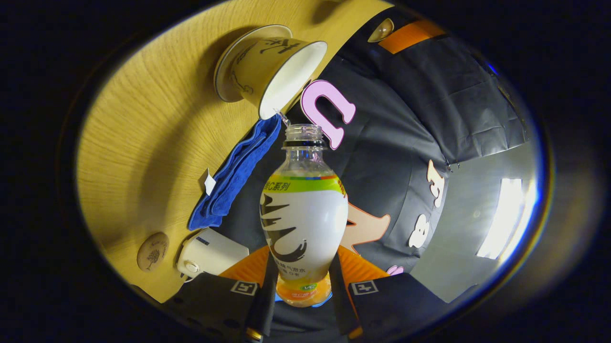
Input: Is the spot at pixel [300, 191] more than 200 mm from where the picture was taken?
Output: nope
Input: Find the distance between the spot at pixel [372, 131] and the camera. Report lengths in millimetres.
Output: approximately 584 mm
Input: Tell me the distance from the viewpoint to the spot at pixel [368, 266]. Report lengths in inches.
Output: approximately 3.3 in
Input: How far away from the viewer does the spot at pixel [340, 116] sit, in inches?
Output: approximately 22.1 in
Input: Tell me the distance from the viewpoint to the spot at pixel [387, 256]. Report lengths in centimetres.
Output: approximately 61.2 cm
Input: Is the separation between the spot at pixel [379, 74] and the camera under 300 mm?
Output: nope
